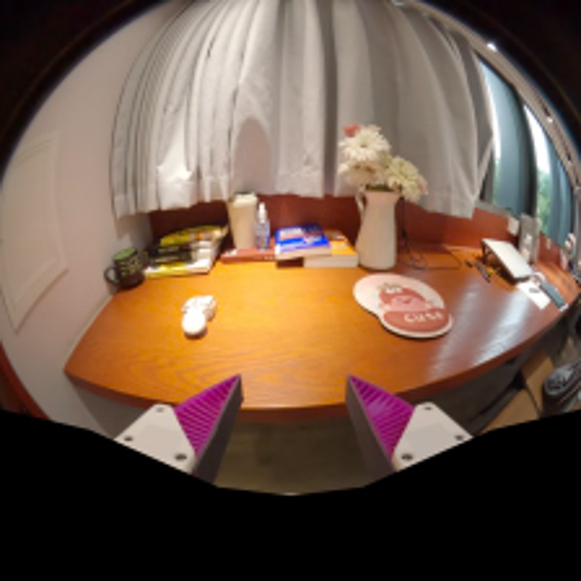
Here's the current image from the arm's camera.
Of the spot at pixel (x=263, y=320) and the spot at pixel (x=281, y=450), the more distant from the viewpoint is the spot at pixel (x=281, y=450).
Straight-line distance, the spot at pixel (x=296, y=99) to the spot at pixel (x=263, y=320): 652 millimeters.
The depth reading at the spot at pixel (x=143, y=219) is 663 millimeters.
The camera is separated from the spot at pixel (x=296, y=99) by 511 millimeters.
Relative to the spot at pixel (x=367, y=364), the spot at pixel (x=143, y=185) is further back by 134 millimeters.
